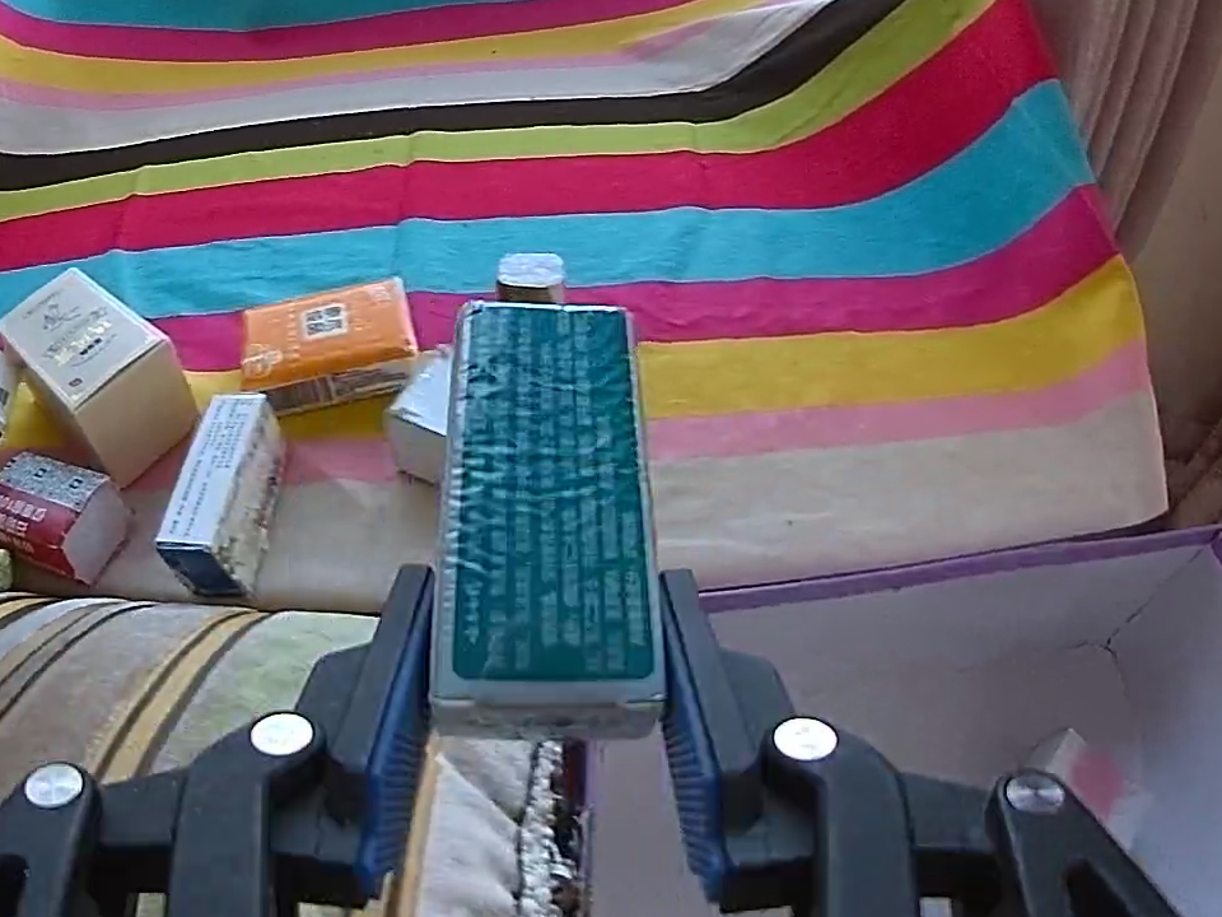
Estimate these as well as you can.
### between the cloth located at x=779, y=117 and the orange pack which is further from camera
the cloth

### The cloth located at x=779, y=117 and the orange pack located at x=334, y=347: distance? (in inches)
about 13.2 in

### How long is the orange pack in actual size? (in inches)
about 2.9 in

